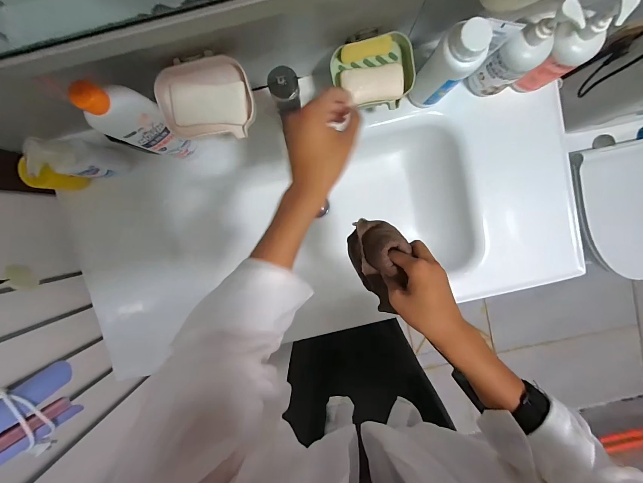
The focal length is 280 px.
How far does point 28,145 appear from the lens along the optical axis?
399 mm

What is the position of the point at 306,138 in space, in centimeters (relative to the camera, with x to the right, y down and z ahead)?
(-1.6, -10.8, 29.2)

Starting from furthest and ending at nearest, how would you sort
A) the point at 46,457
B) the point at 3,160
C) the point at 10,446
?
the point at 3,160
the point at 46,457
the point at 10,446

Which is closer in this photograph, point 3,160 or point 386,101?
point 386,101

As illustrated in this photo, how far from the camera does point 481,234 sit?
575 millimetres

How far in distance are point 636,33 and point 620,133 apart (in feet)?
1.245

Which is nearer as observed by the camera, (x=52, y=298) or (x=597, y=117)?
(x=52, y=298)

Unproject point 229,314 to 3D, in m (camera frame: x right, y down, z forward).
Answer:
(-0.095, 0.075, 0.287)

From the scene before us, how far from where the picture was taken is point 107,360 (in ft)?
1.955

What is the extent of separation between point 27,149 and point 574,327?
2094 millimetres

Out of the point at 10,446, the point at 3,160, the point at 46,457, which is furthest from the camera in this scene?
the point at 3,160

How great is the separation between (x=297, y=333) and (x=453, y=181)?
0.449 metres

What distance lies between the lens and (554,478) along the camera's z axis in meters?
0.257

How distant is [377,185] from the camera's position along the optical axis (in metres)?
0.693

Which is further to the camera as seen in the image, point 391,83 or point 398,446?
point 391,83

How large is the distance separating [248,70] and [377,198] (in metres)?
0.395

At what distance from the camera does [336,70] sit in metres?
0.460

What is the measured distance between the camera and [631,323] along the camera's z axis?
134.7 cm

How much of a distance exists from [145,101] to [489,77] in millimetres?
547

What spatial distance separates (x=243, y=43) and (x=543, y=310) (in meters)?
1.775

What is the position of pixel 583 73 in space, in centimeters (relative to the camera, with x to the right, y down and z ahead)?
(70.8, -45.1, 75.1)

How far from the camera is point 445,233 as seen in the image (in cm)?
63.1

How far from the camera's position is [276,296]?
286mm
